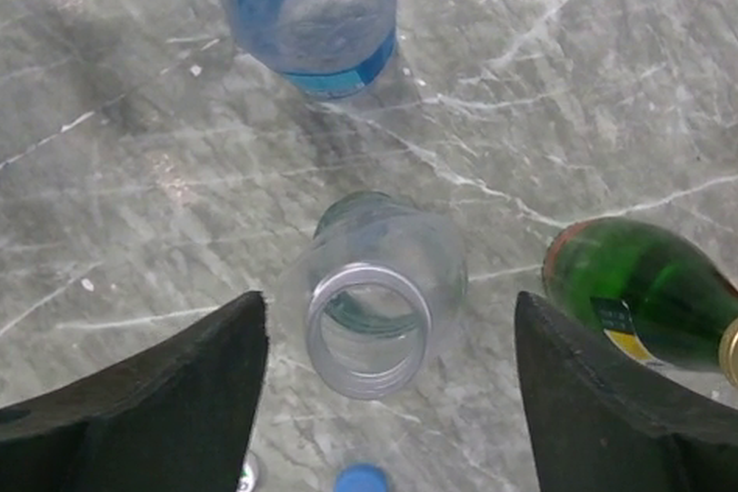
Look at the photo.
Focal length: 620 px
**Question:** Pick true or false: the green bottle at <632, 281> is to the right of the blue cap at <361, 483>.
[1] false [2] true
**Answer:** 2

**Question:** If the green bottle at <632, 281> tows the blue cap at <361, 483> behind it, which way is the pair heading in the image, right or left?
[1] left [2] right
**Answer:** 2

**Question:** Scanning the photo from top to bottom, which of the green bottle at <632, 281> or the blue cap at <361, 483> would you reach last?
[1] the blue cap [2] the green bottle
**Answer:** 1

